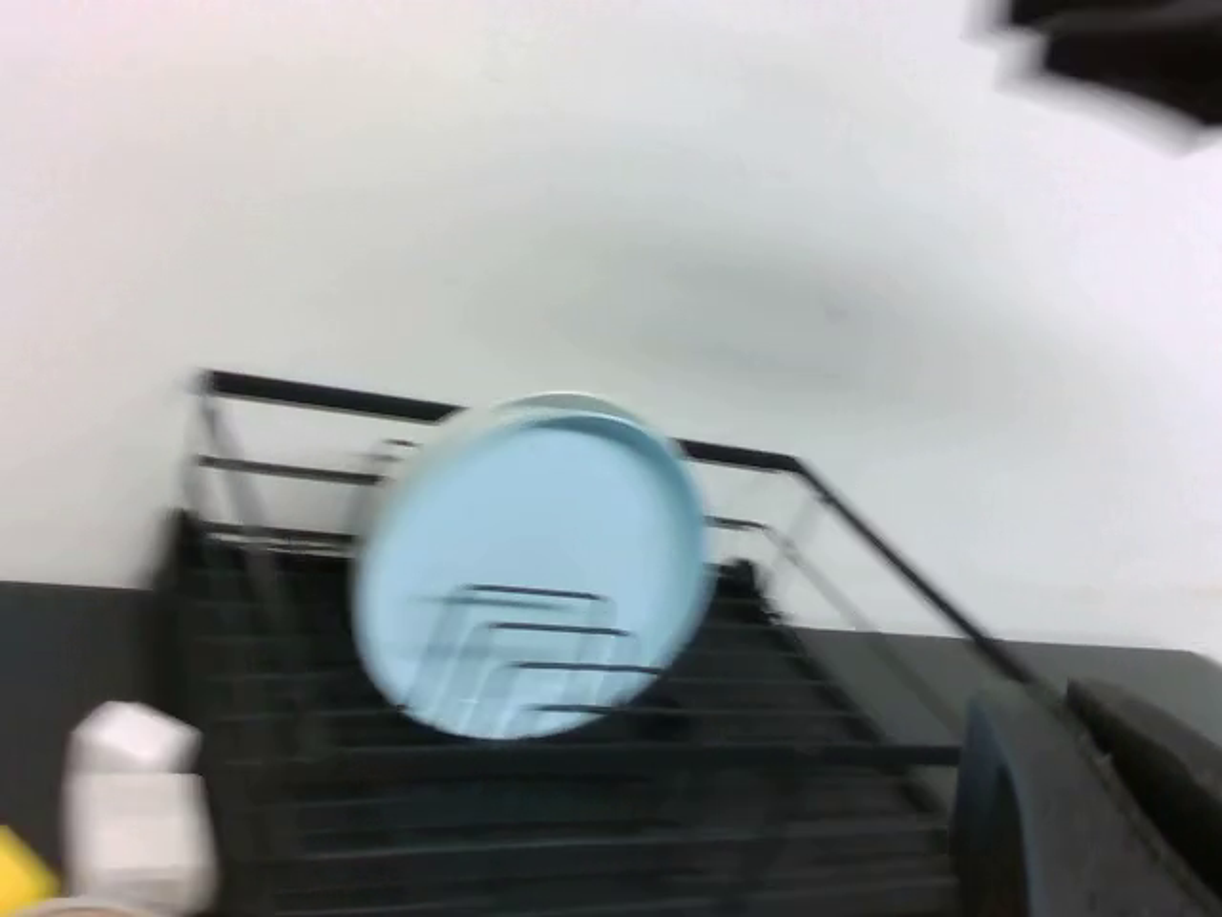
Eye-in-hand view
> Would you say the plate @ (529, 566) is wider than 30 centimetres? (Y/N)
N.
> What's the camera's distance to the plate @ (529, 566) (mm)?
Around 628 millimetres.
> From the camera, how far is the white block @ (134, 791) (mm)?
I'd say 489 millimetres.
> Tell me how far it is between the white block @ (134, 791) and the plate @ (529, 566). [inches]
Best guess: 8.9 inches.
